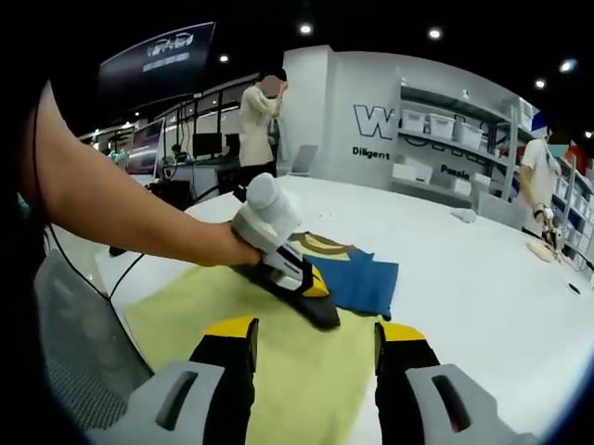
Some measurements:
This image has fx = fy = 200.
Where along the depth axis is point 321,211, counting from the camera? Answer in m. Number only. 0.66
how far between point 321,211 and point 314,87
Answer in m. Number only. 2.40
When you look at this photo, can you tell me which of the two, point 470,197 or point 380,309, is positioned farther away from the camera that took it? point 470,197
Give the depth of point 310,67 relative to the camera. Answer in m. Number only. 2.01
